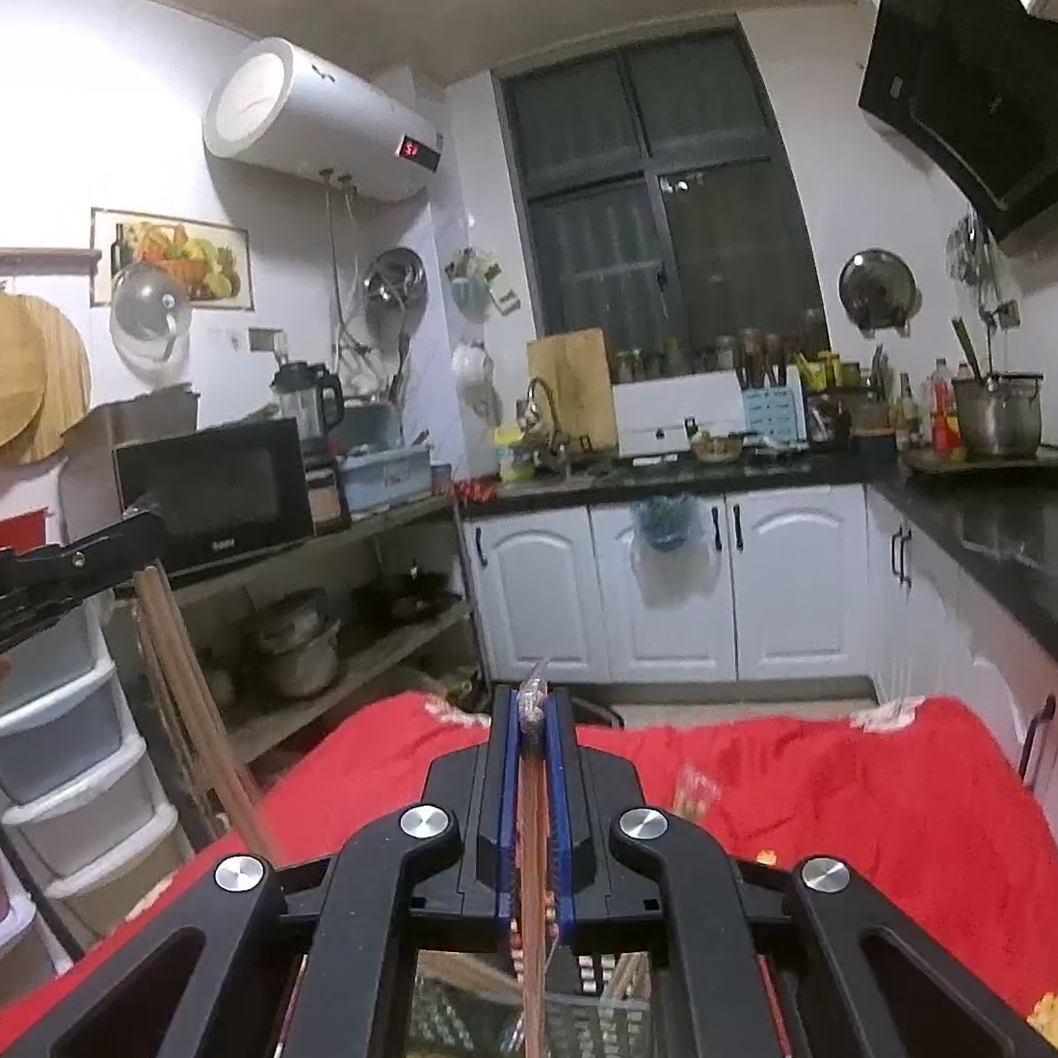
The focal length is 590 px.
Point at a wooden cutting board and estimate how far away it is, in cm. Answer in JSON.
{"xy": [570, 360], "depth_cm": 223.9}
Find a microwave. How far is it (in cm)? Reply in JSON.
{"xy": [227, 490], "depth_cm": 104.2}
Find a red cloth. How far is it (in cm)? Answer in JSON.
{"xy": [918, 804], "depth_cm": 41.6}
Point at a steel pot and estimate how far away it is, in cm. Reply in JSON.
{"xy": [998, 408], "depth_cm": 94.5}
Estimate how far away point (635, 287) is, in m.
2.260
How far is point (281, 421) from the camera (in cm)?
110.8
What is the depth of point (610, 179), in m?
2.142
